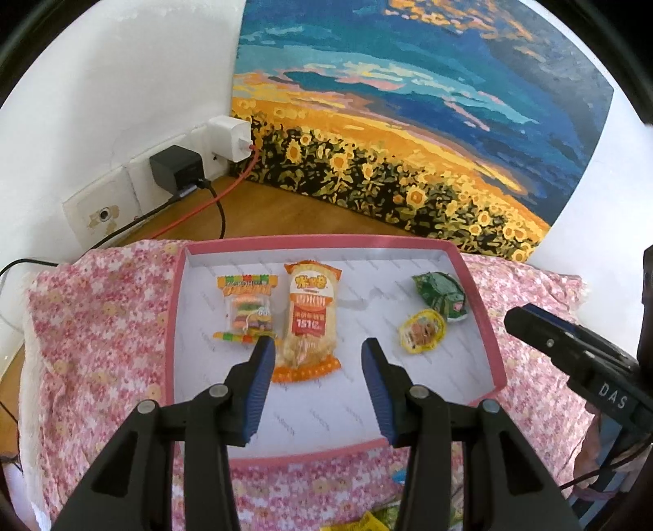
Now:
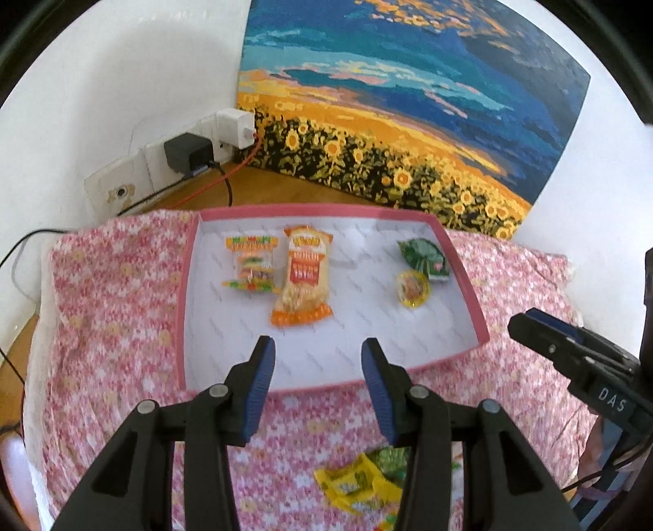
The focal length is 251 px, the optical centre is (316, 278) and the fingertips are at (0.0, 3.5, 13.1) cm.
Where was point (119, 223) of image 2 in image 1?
[98, 258]
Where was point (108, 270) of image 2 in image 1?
[90, 310]
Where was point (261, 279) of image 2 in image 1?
[258, 330]
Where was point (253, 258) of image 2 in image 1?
[249, 304]
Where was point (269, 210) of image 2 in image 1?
[267, 241]
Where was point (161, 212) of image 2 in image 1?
[145, 243]
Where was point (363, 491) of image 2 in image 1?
out of view
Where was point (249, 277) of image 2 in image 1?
[244, 328]
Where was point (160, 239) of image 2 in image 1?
[144, 275]
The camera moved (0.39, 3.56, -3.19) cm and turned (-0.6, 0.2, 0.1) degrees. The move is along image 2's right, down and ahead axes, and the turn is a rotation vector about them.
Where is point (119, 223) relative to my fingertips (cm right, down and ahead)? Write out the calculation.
Same point in image 1: (98, 258)
Lens distortion: too large to triangulate
Depth by eye ~ 18.7 cm
Right of the camera ~ -19.5 cm
Down from the camera ~ -5.5 cm
From the fingertips = (right, down, depth) - fingertips = (-19.5, -5.5, 18.7) - (0.0, 3.5, 13.1) = (-19.5, -9.0, 5.6) cm
If I closed now, would that point be between the fingertips? no
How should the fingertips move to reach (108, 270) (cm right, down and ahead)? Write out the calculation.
Same point in image 1: (90, 310)
Lens distortion: too large to triangulate
Depth by eye ~ 18.5 cm
Right of the camera ~ -20.6 cm
Down from the camera ~ -0.9 cm
From the fingertips = (right, down, depth) - fingertips = (-20.6, -0.9, 18.5) - (0.0, 3.5, 13.1) = (-20.6, -4.4, 5.4) cm
If I closed now, would that point be between the fingertips? no
